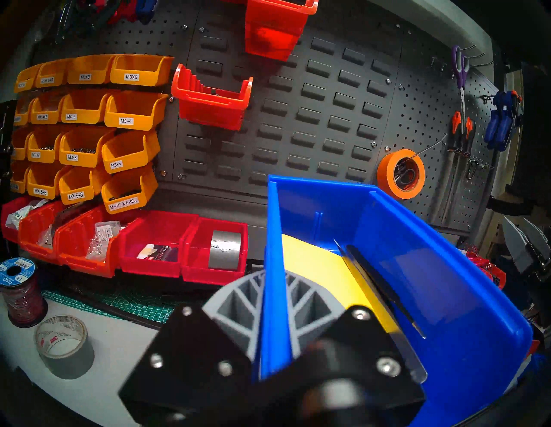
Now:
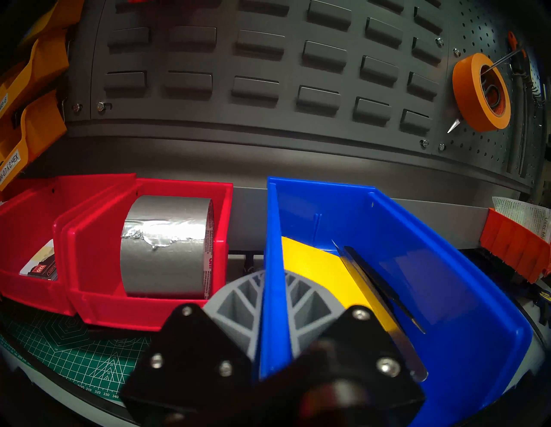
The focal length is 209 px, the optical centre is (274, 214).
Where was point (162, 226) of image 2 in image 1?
[225, 243]
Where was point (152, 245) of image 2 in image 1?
[221, 249]
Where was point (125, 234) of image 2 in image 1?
[212, 245]
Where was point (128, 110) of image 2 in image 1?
[195, 181]
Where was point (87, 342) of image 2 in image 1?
[159, 302]
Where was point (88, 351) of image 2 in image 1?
[159, 306]
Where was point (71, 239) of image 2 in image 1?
[187, 246]
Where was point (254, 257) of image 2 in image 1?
[253, 265]
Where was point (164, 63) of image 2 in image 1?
[217, 160]
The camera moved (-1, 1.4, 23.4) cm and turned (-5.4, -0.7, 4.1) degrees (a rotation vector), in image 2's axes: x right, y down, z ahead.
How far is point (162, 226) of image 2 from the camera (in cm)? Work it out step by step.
Match in image 1: (225, 243)
Lens distortion: small
Corrected for the turn = (225, 243) rotated by (5.4, 0.7, -4.1) degrees = (230, 226)
Disparity in x = 230 − 162 = 68 px
Pixels from centre = 230 − 274 = -44 px
Depth = (focal length × move right − pixels from centre × move ahead) ÷ disparity = (209 × (-1) − (-44) × 23.4) ÷ 68 = (-209 − (-1029.6)) ÷ 68 = 820.6 ÷ 68 = 12.1 cm
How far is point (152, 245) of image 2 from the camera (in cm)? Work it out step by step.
Match in image 1: (221, 249)
Lens distortion: too large to triangulate
Depth by eye ≈ 11.6 cm
